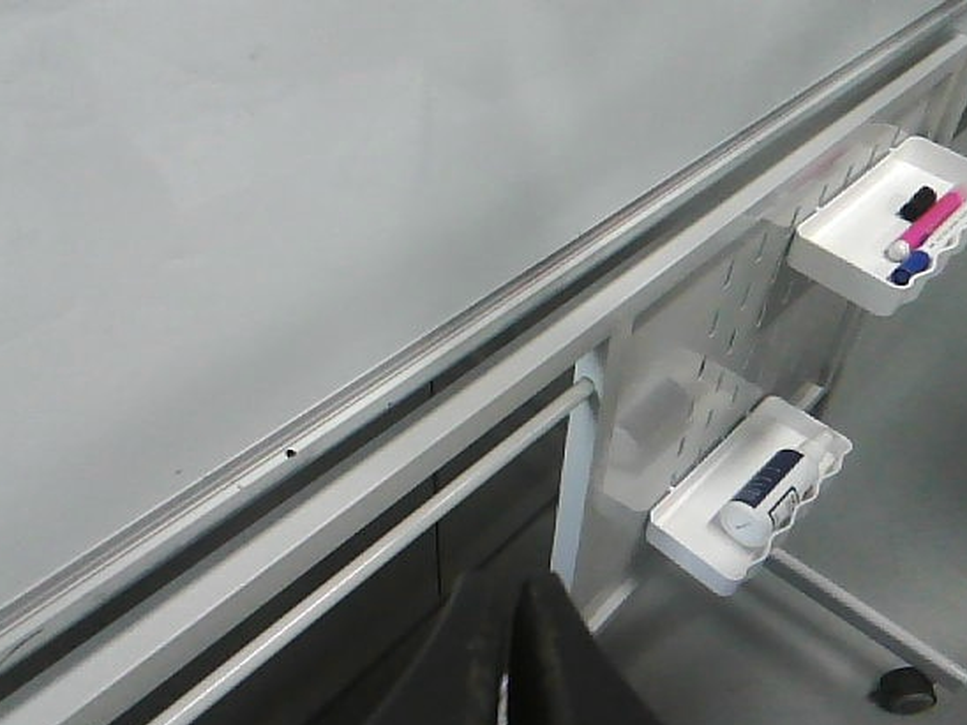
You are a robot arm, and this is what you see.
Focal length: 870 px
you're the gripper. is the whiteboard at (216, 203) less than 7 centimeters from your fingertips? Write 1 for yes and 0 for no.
0
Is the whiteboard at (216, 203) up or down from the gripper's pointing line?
up
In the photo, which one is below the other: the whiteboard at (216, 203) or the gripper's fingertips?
the gripper's fingertips
